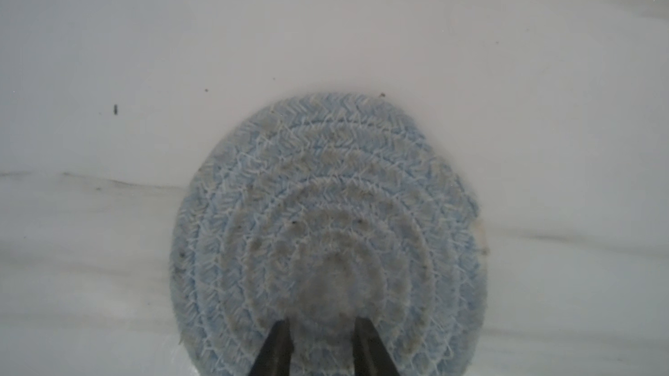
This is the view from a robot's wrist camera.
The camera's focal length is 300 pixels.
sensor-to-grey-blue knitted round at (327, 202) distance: 10 centimetres.
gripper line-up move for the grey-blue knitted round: 0 centimetres right / 3 centimetres up.
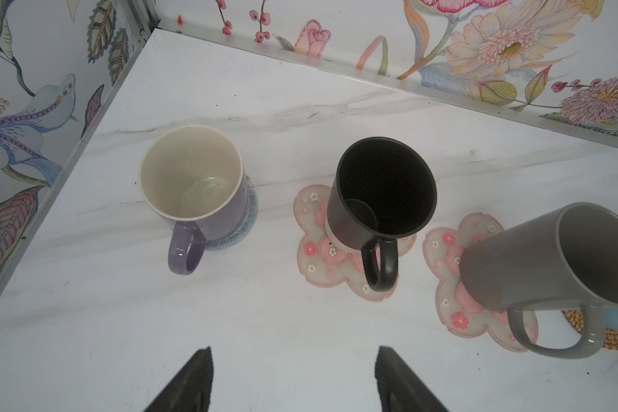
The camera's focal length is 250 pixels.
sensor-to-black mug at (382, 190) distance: 27 centimetres.
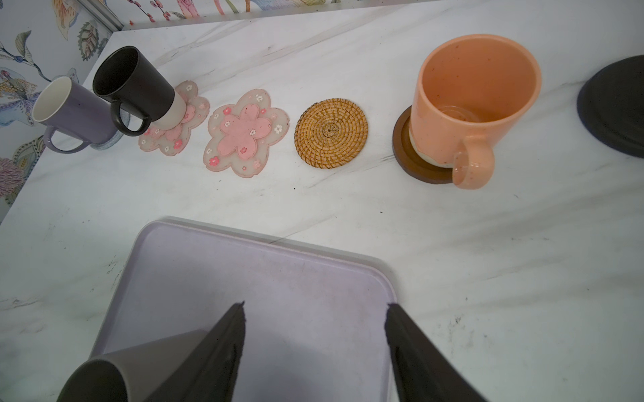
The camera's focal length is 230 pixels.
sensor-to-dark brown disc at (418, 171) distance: 27 centimetres.
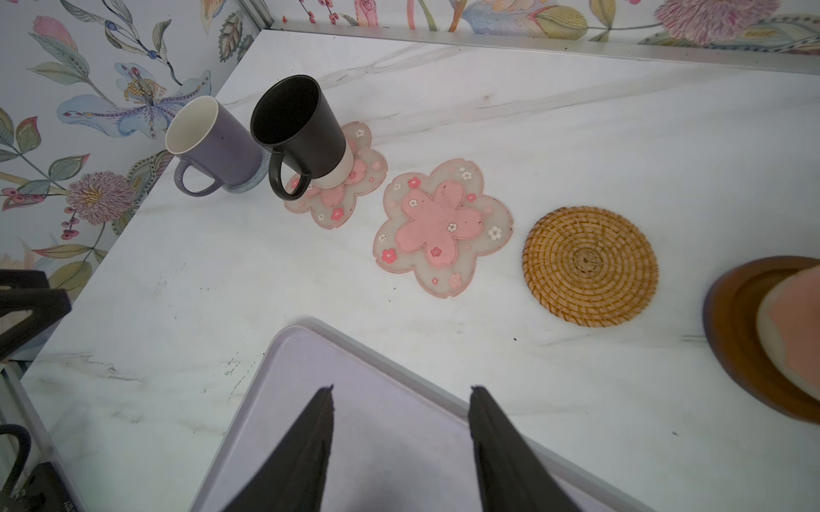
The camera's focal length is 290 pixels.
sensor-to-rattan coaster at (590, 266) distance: 26 centimetres.
